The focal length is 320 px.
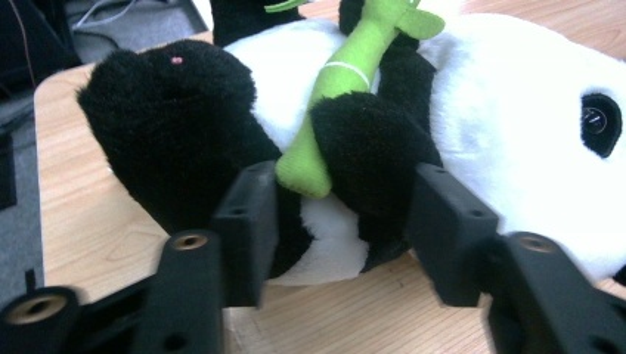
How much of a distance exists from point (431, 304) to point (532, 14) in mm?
327

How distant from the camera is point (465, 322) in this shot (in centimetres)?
16.5

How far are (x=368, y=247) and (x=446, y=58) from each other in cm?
8.0

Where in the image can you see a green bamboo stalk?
(335,89)

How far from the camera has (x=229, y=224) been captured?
0.234 ft

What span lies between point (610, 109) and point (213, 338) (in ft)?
0.479

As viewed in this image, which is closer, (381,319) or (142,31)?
(381,319)

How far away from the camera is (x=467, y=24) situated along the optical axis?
0.131 metres

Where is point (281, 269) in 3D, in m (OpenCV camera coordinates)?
(-0.013, 0.036, 0.127)

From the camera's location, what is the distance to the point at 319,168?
110mm

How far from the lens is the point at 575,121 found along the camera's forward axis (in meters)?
0.109

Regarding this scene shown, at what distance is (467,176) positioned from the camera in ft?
0.369

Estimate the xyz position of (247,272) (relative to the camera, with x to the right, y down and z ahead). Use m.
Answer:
(-0.015, 0.022, 0.073)

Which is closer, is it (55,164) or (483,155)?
(483,155)

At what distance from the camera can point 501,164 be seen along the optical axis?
107mm

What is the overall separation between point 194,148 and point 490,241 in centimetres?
9.2

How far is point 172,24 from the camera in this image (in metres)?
1.423

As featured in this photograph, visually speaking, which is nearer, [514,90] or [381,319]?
[514,90]
